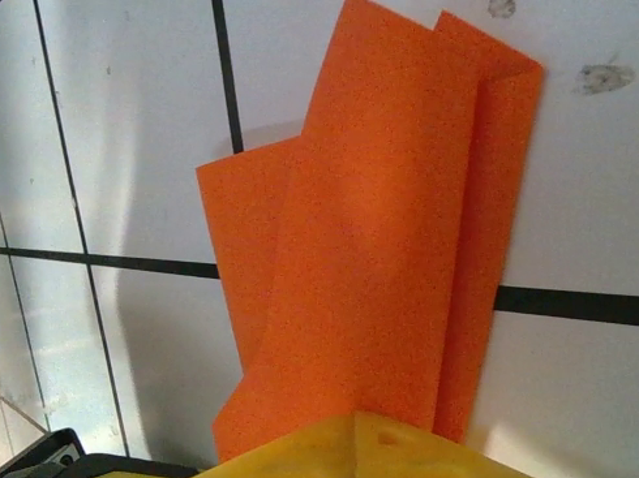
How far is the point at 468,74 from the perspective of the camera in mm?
71

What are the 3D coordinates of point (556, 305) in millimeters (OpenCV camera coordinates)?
(33, 9, 71)

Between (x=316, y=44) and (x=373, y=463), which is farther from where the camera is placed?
(x=316, y=44)

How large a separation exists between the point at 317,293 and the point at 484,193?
1.44 inches

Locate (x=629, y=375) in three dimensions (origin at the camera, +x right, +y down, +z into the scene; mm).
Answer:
(41, 18, 65)

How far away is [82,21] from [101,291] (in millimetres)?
89

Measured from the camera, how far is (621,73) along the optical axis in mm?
60

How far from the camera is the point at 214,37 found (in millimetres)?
114

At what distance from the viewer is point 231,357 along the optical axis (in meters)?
0.133

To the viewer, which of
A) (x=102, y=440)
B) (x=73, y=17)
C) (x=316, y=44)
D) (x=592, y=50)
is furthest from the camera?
(x=102, y=440)

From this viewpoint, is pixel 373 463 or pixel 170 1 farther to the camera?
pixel 170 1

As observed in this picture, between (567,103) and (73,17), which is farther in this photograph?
(73,17)

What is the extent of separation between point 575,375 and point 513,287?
0.049 feet

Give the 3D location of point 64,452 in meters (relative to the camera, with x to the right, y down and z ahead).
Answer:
(-0.088, 0.074, 0.179)

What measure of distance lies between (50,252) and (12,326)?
0.322 feet

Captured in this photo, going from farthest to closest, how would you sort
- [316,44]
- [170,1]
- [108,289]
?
[108,289], [170,1], [316,44]

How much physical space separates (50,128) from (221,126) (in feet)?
0.344

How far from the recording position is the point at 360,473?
68 millimetres

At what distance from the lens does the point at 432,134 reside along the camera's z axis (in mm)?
75

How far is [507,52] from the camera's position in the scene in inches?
2.70

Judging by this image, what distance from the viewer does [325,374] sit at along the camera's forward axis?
0.321 ft

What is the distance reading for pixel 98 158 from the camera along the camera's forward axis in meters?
0.167

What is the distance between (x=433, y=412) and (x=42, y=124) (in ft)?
0.587
